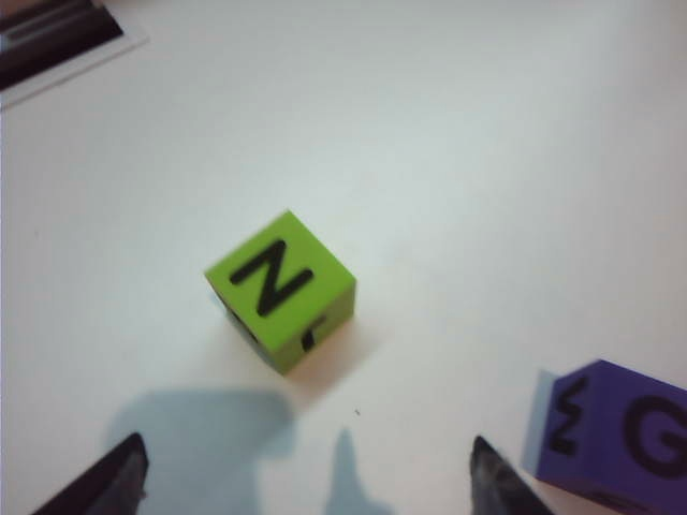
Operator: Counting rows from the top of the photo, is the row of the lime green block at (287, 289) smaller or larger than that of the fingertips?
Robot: Smaller.
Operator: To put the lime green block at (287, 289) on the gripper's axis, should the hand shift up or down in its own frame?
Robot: Down.
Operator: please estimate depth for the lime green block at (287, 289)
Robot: Approx. 0.217 m.
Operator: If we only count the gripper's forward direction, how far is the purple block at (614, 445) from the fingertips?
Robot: Approx. 0.070 m.
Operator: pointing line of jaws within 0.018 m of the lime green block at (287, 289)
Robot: Nope.
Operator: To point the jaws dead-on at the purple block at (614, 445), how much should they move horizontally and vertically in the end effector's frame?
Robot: 0.112 m right, 0.080 m down.
